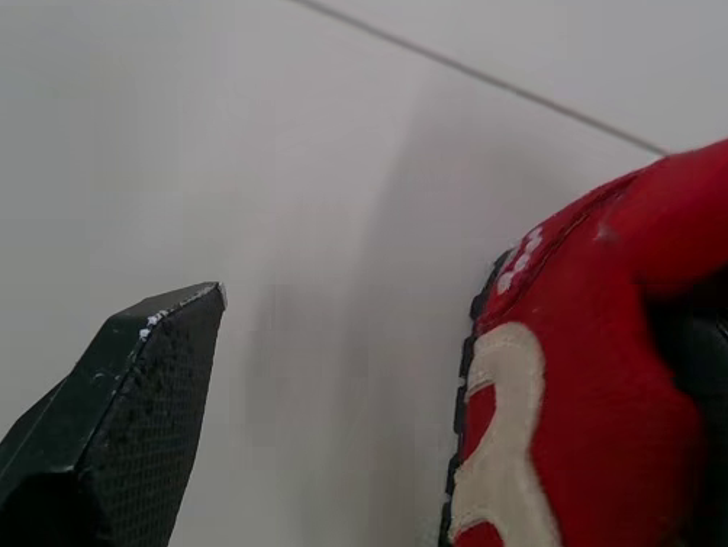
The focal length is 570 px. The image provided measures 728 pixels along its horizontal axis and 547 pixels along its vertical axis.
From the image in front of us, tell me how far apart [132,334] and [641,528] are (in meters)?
0.065

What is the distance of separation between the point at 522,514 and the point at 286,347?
0.053 meters

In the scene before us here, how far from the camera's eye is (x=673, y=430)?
0.065 metres

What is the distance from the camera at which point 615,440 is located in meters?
0.067

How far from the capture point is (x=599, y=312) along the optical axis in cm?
7.6

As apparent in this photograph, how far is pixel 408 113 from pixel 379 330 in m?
0.053

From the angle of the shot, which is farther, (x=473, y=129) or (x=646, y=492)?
(x=473, y=129)

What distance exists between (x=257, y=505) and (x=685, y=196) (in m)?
0.083

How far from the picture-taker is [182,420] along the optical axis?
0.080 m

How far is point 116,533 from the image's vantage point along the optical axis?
0.206 feet

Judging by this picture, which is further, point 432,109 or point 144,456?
point 432,109

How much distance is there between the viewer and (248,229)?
116 mm

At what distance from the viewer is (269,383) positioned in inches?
4.22

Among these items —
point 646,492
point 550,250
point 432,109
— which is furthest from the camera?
point 432,109

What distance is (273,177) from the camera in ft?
0.396

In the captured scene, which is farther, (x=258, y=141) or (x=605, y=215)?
(x=258, y=141)

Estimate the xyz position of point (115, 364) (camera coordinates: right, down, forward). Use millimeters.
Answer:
(-29, 11, 67)

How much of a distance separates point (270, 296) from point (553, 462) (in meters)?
0.061

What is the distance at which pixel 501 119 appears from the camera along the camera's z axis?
14.0 centimetres

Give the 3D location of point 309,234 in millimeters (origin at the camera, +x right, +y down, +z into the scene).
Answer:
(-11, -8, 119)

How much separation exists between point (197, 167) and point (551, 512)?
0.089 m

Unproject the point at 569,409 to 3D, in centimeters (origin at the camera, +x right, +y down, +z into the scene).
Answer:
(2.6, 1.7, 7.3)

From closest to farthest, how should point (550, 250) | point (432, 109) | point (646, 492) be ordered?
point (646, 492) < point (550, 250) < point (432, 109)
